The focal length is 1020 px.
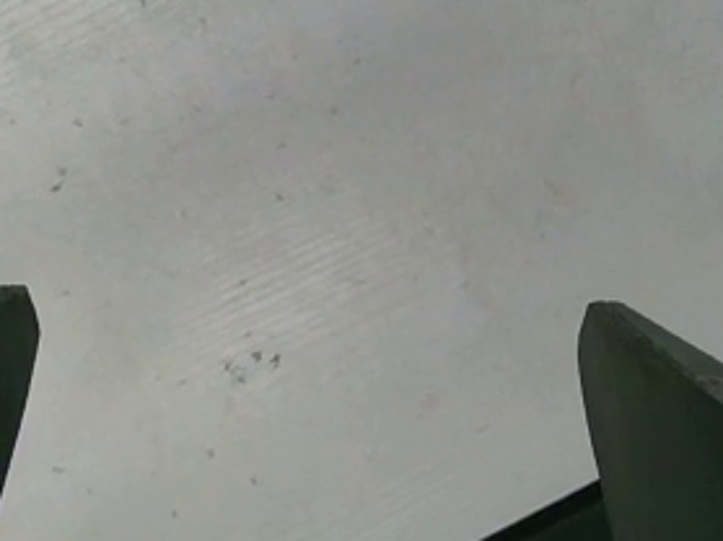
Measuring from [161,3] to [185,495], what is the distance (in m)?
0.194

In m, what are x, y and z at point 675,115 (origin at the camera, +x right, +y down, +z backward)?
(0.127, -0.063, -0.412)

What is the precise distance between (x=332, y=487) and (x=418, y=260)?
0.332 ft

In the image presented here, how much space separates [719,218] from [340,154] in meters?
0.162

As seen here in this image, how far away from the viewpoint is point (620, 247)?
0.422 metres

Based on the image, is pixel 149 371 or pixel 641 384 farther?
pixel 149 371

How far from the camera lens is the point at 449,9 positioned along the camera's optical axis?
15.19 inches

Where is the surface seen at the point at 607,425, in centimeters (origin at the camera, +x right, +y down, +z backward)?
(3.3, 2.1, -13.9)

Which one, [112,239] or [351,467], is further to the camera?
[351,467]

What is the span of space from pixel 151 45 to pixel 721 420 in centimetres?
30.9

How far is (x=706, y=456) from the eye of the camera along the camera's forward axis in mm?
101

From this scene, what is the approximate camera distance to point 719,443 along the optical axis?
0.098 meters

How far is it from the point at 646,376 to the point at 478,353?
0.302m

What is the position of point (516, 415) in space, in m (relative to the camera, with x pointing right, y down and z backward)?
(0.065, 0.060, -0.432)

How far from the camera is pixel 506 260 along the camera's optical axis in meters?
0.415

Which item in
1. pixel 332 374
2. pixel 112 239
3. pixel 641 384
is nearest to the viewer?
pixel 641 384

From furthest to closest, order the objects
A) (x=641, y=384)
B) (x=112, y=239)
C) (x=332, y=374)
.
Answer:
1. (x=332, y=374)
2. (x=112, y=239)
3. (x=641, y=384)

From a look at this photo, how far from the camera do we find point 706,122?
1.362ft

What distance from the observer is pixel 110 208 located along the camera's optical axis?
0.382 metres

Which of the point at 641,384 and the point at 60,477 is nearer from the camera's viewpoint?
the point at 641,384

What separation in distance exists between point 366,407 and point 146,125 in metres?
0.144

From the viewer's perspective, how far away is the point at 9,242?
379 mm

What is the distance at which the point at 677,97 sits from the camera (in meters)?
0.410
